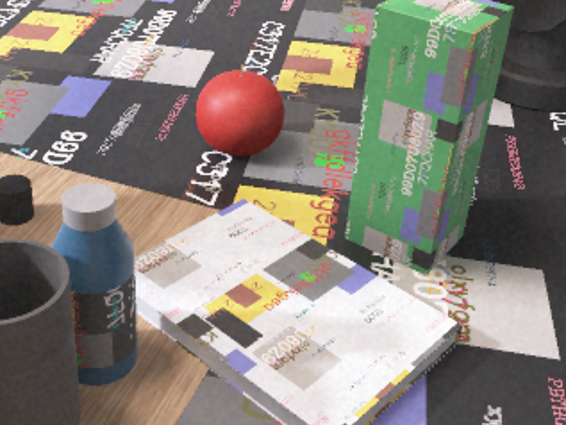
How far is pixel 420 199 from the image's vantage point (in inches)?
23.45

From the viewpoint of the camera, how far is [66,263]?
462 millimetres

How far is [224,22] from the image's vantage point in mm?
1014

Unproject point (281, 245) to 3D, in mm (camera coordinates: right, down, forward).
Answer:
(-2, 24, 614)

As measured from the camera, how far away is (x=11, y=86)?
833 mm

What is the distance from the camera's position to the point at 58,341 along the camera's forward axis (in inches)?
16.93

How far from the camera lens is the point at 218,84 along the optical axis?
0.712m

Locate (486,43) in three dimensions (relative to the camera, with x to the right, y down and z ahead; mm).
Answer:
(133, -111, 539)

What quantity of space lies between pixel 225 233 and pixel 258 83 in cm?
16.0

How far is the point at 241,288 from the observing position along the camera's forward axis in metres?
0.570

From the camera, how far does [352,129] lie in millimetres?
806

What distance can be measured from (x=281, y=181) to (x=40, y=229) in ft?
0.688

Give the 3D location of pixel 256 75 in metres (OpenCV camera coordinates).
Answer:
(-0.024, -0.122, 0.724)

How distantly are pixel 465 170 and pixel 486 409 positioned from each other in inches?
6.88

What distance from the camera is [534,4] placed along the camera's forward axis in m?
0.818
